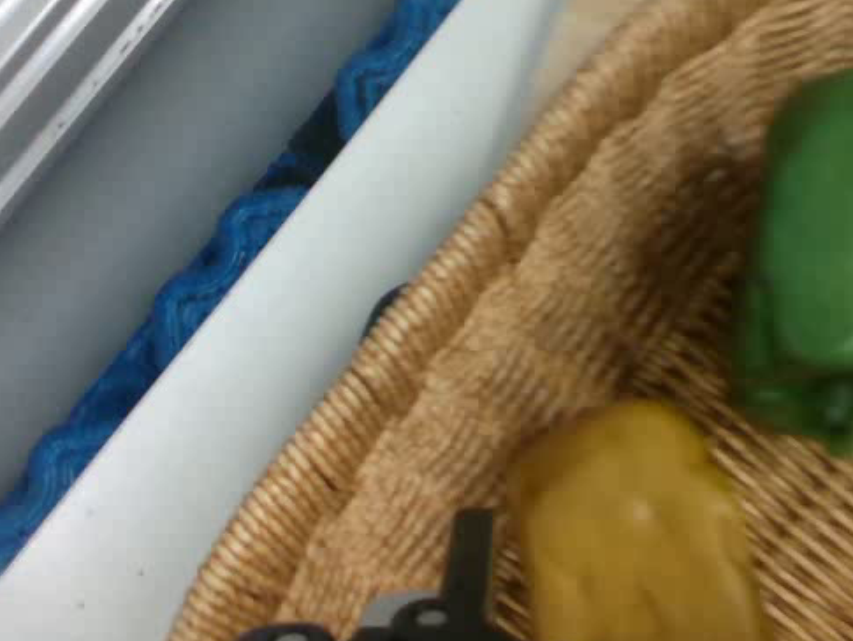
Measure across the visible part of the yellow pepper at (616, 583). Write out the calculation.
Actual size ≈ 5.1 cm
Endpoints: (527, 613), (750, 540)
Size in pixels = √((750 − 527)² + (613 − 540)²) = 235 px
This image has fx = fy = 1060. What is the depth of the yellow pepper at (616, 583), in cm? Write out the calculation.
Depth = focal length × actual size ÷ size in pixels = 1060 × 5.1 ÷ 235 = 23.0 cm
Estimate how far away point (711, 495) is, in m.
0.232
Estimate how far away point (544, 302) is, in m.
0.266
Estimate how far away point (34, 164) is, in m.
0.434
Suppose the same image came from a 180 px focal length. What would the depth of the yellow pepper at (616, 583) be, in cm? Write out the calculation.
Depth = focal length × actual size ÷ size in pixels = 180 × 5.1 ÷ 235 = 3.9 cm
